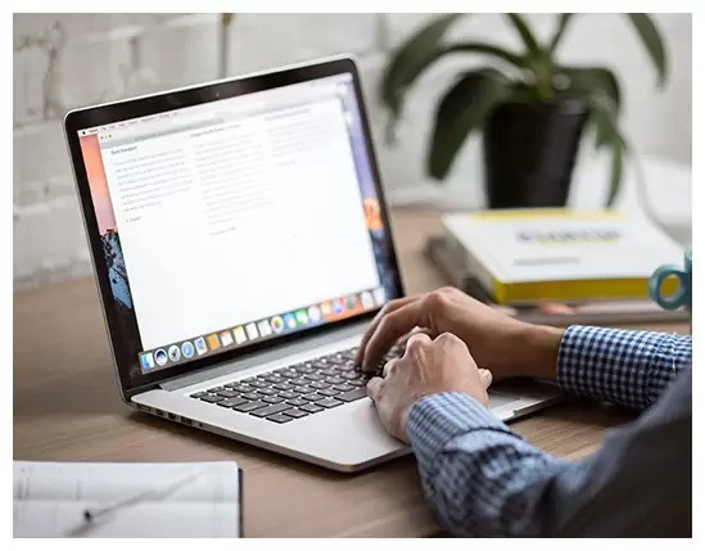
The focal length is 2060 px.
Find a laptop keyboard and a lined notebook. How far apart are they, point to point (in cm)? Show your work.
Laptop keyboard: pixel (294, 388), depth ≈ 145.0 cm
Lined notebook: pixel (136, 495), depth ≈ 129.0 cm
Gap in the image plane ≈ 11.1 cm
Depth gap = 145.0 - 129.0 = 16.0 cm
Total distance = √(gap in the image plane² + depth gap²) = √(11.1² + 16.0²) = 19.5 cm
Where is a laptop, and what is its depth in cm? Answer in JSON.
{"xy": [245, 257], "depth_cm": 152.1}
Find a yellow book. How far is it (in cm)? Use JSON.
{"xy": [561, 252], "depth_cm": 170.7}
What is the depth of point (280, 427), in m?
1.379
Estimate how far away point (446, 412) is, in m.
1.304
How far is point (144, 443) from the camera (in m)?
1.388
